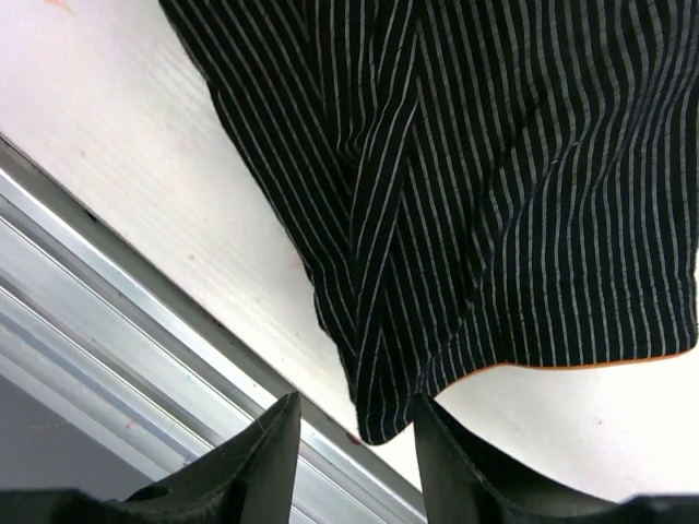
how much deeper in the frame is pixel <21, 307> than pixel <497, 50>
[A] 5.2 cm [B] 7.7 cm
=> A
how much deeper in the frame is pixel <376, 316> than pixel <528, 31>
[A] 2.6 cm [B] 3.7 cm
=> B
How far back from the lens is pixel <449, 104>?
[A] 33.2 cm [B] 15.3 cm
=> B
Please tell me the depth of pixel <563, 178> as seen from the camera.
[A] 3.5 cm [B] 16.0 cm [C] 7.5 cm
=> B
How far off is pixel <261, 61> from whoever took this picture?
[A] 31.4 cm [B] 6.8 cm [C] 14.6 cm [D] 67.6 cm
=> C
